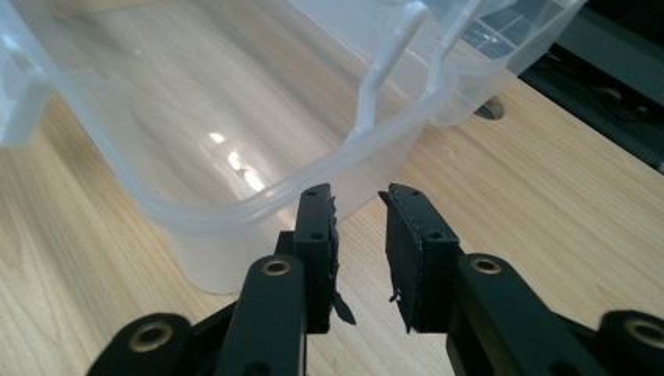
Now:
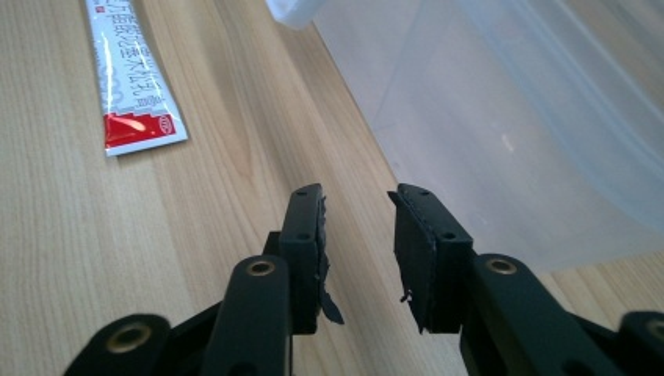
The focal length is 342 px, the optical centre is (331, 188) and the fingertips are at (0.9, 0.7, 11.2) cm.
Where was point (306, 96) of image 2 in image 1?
[75, 187]
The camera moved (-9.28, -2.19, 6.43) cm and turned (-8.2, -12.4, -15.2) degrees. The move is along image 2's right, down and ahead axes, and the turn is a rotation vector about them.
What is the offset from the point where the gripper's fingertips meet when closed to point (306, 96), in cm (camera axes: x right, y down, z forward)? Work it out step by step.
In image 1: (75, 187)
Lens distortion: small
Corrected for the turn = (75, 187) rotated by (8.2, 12.4, 15.2) degrees = (185, 90)
Shift in x = 185 − 306 = -121 px
Pixels from centre = 185 − 331 = -146 px
Depth = (focal length × move right − pixels from centre × move ahead) ÷ shift = (342 × (-9.28) − (-146) × 6.43) ÷ (-121) = (-3173.76 − (-938.78)) ÷ (-121) = -2234.98 ÷ (-121) = 18.5 cm
Right of the camera = (x − centre x) × depth ÷ focal length = (306 − 331) × 18.5 ÷ 342 = -1.4 cm
Down from the camera = (y − centre y) × depth ÷ focal length = (96 − 188) × 18.5 ÷ 342 = -5.0 cm
From the fingertips = (right, down, depth) − fingertips = (-1.4, -5.0, 18.5) − (0.9, 0.7, 11.2) = (-2.3, -5.7, 7.3) cm
Between the fingers? no
